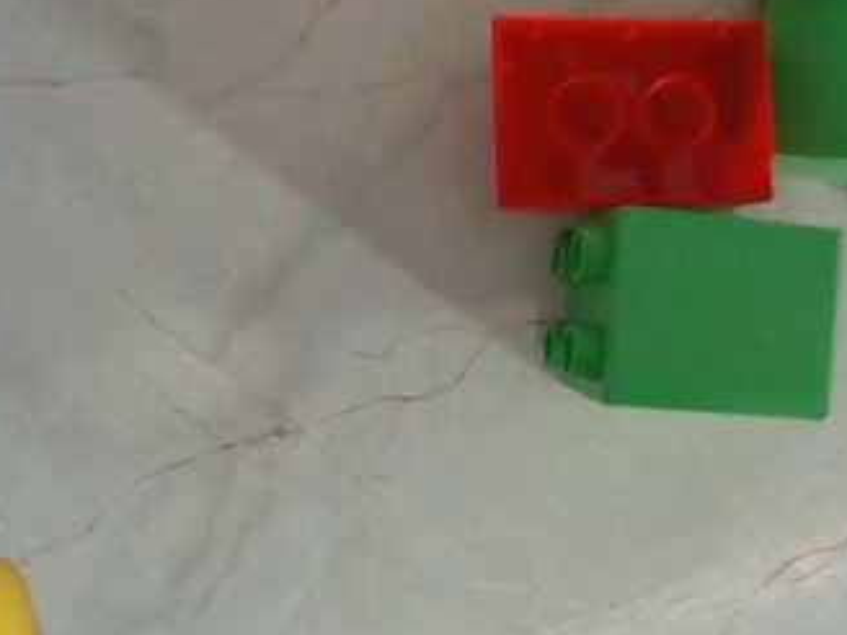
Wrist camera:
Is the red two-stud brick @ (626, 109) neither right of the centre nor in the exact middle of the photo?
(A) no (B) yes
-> A
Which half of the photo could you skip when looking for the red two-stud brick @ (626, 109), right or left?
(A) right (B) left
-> B
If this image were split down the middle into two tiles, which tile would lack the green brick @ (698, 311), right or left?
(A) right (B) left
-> B
